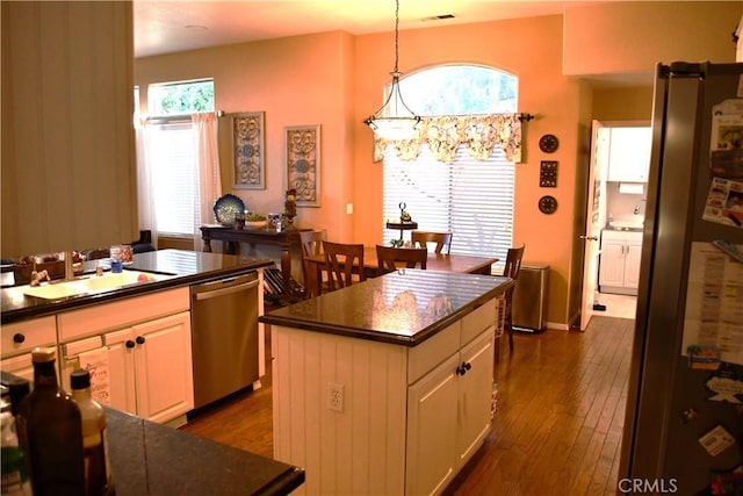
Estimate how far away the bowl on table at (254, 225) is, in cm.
682.4
